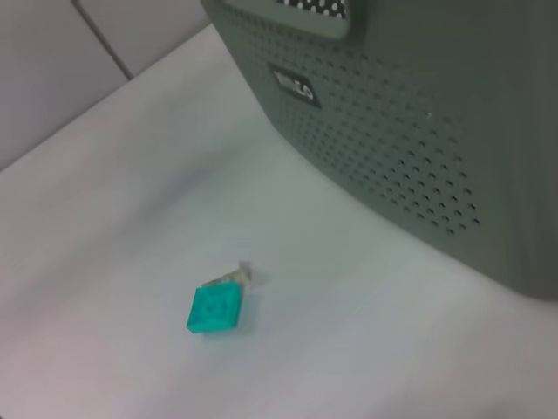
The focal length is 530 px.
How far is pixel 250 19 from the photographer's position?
300 mm

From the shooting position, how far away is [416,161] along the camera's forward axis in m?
0.249

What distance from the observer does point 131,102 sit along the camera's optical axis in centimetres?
66.3

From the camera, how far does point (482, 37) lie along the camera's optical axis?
0.524 feet

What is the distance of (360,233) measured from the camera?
13.97 inches

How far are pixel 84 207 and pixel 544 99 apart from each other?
1.550 feet

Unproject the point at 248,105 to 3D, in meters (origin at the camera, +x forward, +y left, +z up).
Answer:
(0.530, 0.036, 0.108)

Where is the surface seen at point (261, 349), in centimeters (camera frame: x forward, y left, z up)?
(32.9, 1.4, -8.5)

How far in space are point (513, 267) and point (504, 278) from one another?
2.0 cm

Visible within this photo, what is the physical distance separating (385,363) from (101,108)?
546mm

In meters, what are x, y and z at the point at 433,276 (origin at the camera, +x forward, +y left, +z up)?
(0.309, -0.087, -0.037)

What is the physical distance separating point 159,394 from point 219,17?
0.253 meters

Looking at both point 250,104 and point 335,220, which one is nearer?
point 335,220

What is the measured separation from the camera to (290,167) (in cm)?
43.4

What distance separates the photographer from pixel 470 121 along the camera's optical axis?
0.637 feet

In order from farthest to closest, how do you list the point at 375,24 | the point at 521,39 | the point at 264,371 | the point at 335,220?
the point at 335,220 → the point at 264,371 → the point at 375,24 → the point at 521,39

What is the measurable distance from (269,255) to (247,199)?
0.071 meters

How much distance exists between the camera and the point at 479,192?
22.4 cm

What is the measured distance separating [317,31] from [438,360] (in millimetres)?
173

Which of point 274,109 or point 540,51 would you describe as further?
point 274,109

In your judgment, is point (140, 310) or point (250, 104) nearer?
point (140, 310)

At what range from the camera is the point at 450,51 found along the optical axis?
6.85 inches

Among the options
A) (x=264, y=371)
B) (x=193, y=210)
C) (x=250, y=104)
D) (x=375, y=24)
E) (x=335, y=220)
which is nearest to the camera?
(x=375, y=24)
